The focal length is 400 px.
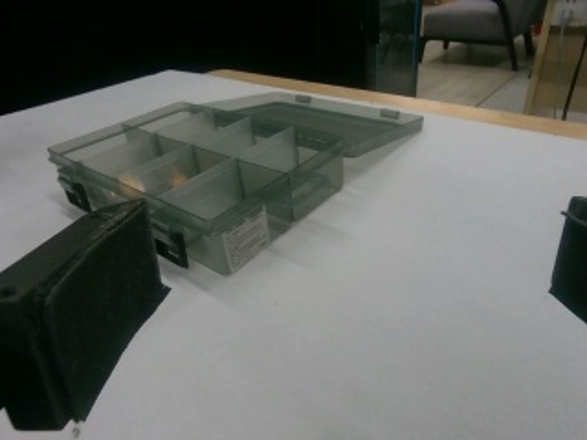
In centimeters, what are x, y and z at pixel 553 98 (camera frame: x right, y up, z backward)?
(90.2, 42.5, -130.9)

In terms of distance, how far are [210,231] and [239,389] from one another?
0.268 feet

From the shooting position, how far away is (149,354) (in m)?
0.20

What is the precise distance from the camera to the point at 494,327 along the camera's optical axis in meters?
0.18

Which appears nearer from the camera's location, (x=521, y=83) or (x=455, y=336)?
(x=455, y=336)

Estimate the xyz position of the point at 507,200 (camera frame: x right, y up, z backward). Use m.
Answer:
(0.152, 0.014, -0.272)

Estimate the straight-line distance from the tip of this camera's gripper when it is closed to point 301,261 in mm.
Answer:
135

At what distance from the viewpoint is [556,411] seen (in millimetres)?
147

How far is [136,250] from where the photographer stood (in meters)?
0.08

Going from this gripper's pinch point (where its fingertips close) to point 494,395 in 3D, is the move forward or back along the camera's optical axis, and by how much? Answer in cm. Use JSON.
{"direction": "forward", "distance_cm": 4.5}

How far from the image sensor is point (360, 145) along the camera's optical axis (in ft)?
1.10

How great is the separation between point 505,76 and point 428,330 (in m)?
3.20

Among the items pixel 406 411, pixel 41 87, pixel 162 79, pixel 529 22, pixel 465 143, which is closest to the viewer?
pixel 406 411

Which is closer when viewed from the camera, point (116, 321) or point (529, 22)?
point (116, 321)

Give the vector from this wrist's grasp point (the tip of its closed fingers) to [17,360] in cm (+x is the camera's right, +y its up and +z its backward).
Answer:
(-5.6, -1.3, 5.3)

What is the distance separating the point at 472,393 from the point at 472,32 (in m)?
3.43

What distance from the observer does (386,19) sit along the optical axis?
65.84 inches

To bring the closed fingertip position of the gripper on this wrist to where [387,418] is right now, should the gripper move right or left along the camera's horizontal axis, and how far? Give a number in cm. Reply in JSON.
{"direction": "right", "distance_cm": 1.9}

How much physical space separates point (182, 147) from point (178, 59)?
723mm

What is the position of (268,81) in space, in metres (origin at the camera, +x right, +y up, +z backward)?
(-0.040, 0.231, -0.671)

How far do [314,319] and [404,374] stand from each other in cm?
5.3

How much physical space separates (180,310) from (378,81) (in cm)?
169.7

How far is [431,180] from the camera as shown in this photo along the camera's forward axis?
1.014 ft

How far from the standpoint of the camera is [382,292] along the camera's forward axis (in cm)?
21.3

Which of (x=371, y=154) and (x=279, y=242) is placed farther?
(x=371, y=154)

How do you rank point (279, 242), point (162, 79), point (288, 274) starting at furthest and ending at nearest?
point (162, 79)
point (279, 242)
point (288, 274)

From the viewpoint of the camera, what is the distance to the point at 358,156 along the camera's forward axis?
337 millimetres
